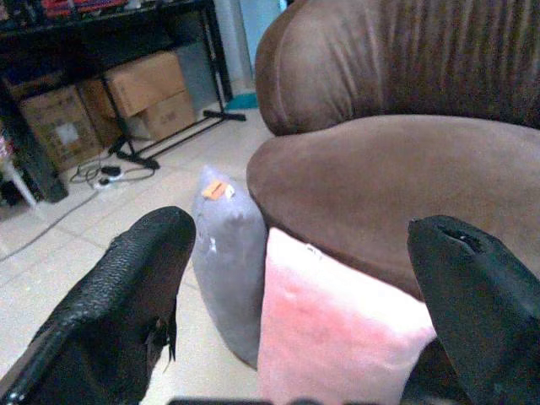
range to the surface at [359, 122]: 32.9 in.
range to the surface at [126, 374]: 2.5 in.
range to the surface at [359, 234]: 20.6 in.
range to the surface at [322, 85]: 32.7 in.
range to the surface at [295, 272]: 20.4 in.
range to the surface at [264, 204]: 26.3 in.
lens-to-surface at [511, 265] distance: 2.6 in.
